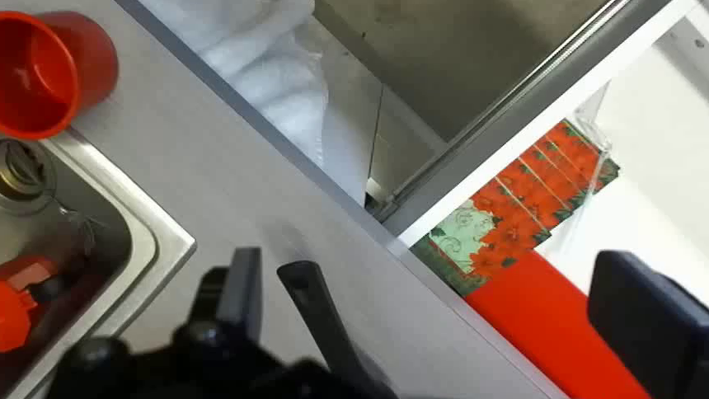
With the surface at x=361, y=213 set to zero depth, the surface at x=337, y=89 sits at 0.461m.
With the surface at x=358, y=379 set to zero depth, the surface at x=496, y=122 sits at 0.138m.
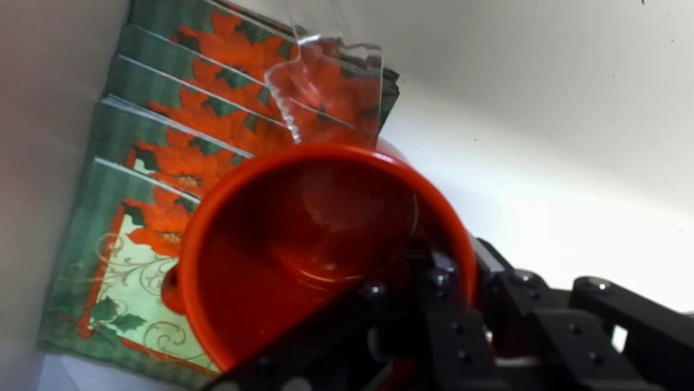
With the surface at x=377, y=205 set to zero depth, the surface at x=693, y=193 sits at 0.050m.
With the surface at x=249, y=250 set to zero depth, the surface at x=416, y=91 sits at 0.041m.
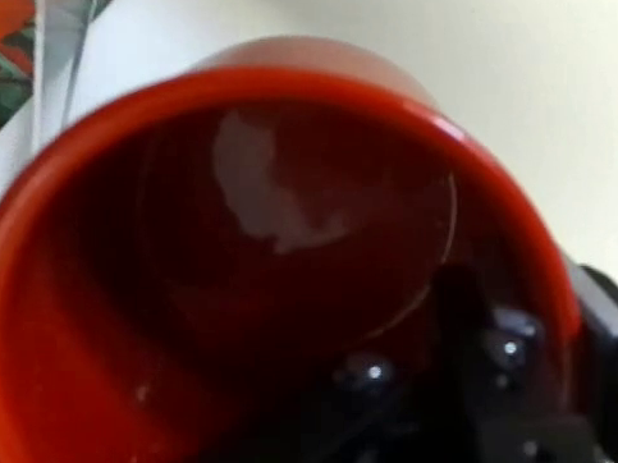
With the surface at x=239, y=83 set to zero depth, the surface at x=600, y=287 sits at 0.022m.
With the surface at x=343, y=371 set to zero depth, the surface at x=296, y=343 sits at 0.092m.
